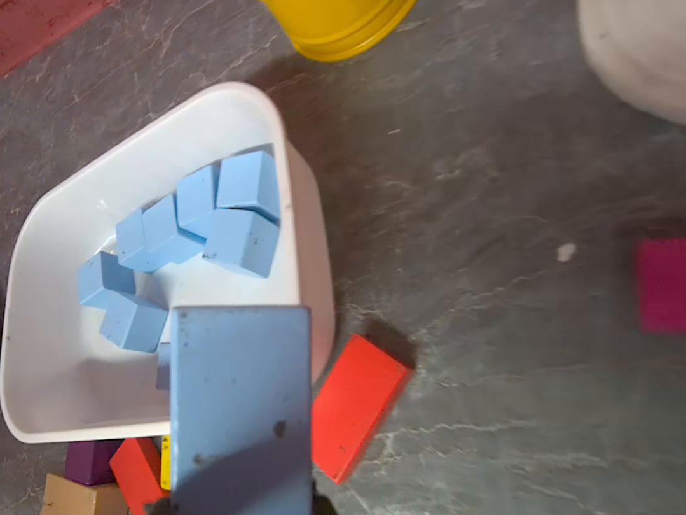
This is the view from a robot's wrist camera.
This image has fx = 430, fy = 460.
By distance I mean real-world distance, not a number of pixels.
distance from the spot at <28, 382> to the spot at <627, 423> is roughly 33 centimetres
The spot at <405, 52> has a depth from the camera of 26 centimetres.
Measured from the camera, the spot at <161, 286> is 29 centimetres away.
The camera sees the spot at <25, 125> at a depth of 45 centimetres.
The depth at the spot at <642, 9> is 21 centimetres.
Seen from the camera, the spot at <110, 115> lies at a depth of 37 centimetres.
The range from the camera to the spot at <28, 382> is 26 centimetres.
